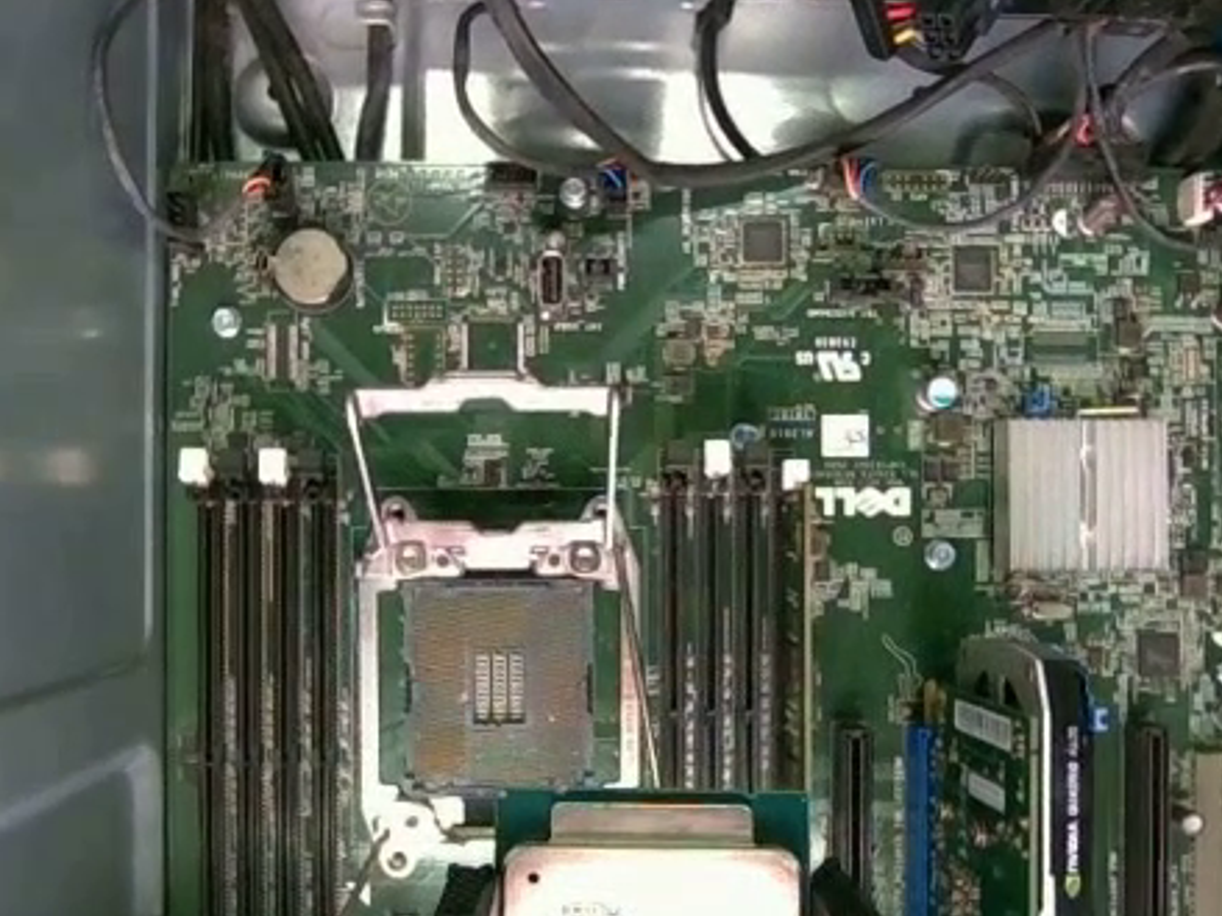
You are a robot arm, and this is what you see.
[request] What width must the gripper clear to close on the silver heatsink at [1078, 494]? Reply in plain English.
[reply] The silver heatsink at [1078, 494] measures 4.8 cm across.
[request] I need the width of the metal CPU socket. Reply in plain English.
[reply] Side to side, the width of the metal CPU socket is about 5.1 cm.
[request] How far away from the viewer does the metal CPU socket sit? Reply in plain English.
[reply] The estimated depth of the metal CPU socket from the camera is 29.7 cm.
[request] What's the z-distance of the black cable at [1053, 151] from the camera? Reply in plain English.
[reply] The camera depth at the black cable at [1053, 151] is 29.7 cm.
